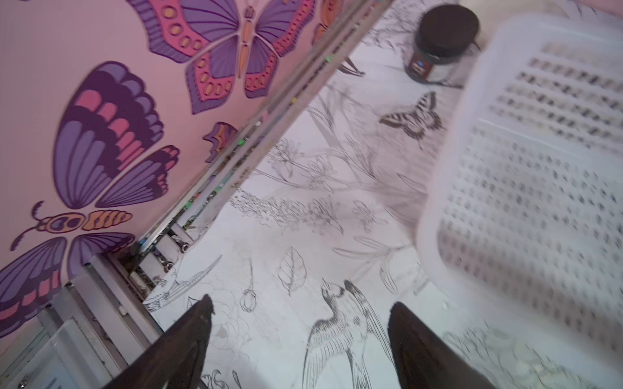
**Question:** How far are you from the white basket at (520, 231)? Measure from the fingertips. Measure in cm.
**Answer:** Distance from the fingertips to the white basket: 29.1cm.

